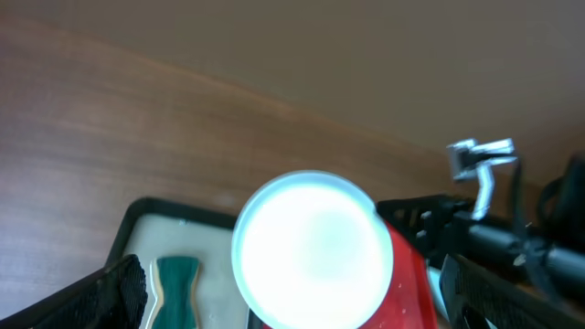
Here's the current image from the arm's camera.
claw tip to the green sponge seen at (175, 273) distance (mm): 306
